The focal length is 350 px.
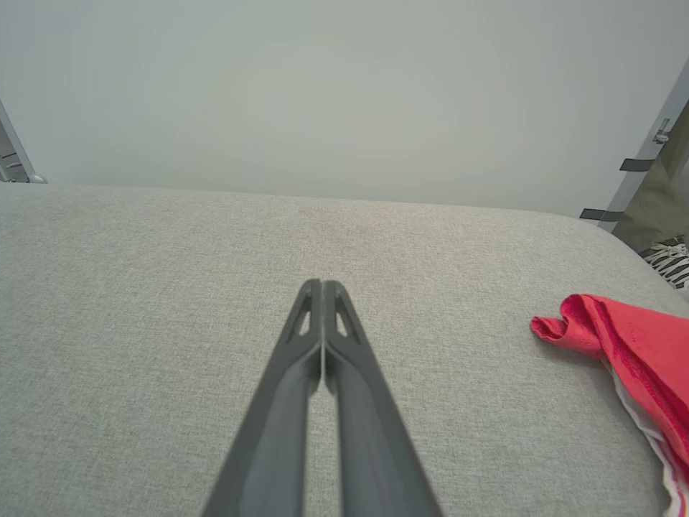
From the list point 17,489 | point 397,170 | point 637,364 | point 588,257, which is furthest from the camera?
point 397,170

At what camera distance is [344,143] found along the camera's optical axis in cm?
61.1

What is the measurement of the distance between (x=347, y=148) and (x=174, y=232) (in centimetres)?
34.9

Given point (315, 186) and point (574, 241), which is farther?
point (315, 186)

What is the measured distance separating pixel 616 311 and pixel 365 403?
0.912 ft

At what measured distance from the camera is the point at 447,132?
582 mm

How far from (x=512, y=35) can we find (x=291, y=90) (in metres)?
0.33

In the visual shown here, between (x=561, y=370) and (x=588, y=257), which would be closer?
(x=561, y=370)

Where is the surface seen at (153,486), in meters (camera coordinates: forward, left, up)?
(0.184, 0.106, -0.128)

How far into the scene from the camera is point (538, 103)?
21.41 inches

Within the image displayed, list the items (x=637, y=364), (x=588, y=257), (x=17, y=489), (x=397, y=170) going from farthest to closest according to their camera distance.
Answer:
(x=397, y=170) > (x=588, y=257) > (x=637, y=364) > (x=17, y=489)

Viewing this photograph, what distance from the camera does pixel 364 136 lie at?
0.60 metres

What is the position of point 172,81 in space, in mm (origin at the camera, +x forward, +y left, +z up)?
(575, 296, 306)

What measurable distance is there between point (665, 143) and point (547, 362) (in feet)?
1.68

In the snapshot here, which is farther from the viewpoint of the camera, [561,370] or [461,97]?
[461,97]

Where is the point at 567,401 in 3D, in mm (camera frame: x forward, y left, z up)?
(253, -152, -98)

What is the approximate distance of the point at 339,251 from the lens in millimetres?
364

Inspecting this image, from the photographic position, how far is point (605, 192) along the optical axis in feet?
2.05

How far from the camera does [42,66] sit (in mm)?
580

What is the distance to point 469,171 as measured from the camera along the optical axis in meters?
0.62

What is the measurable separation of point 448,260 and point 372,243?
7.8cm

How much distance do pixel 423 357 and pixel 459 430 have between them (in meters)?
0.05

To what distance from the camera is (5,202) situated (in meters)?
0.41
